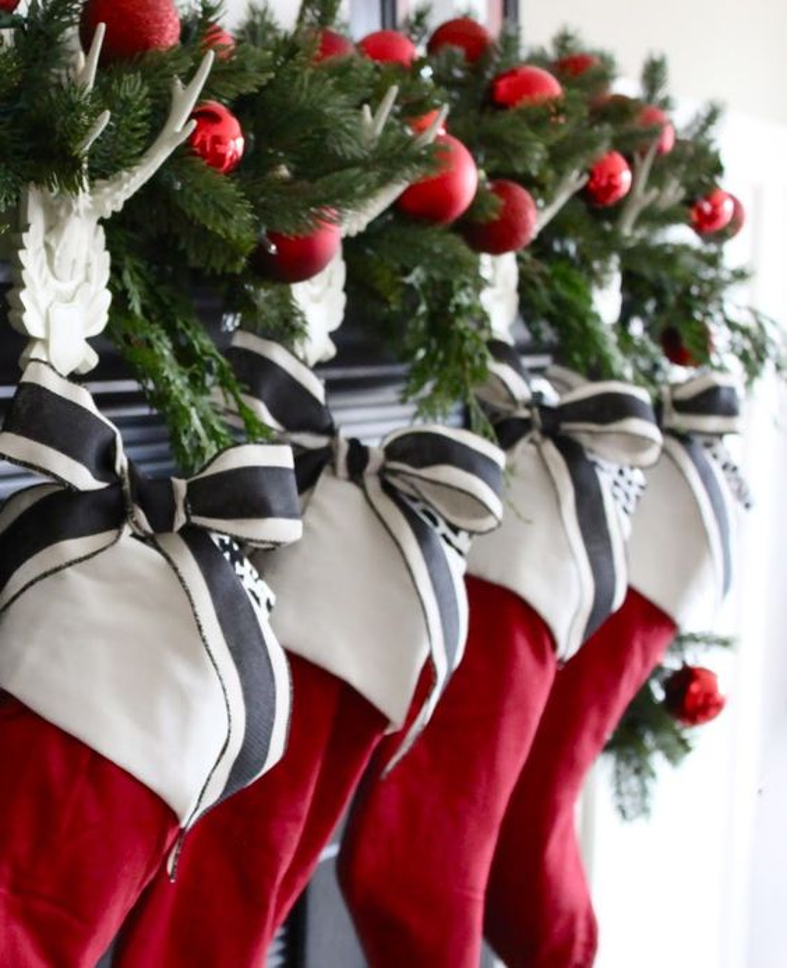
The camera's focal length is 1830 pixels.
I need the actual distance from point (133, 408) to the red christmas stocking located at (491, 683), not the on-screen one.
Close to 41 cm.

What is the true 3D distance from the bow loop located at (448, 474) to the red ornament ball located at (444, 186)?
Roughly 23 cm.

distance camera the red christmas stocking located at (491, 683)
Close to 164 cm.

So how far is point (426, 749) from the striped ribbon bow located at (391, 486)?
~29 cm

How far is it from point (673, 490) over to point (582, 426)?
That's roughly 20 cm.

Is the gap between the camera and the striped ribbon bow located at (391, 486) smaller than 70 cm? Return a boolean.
False

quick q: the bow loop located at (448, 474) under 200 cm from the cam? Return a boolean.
True

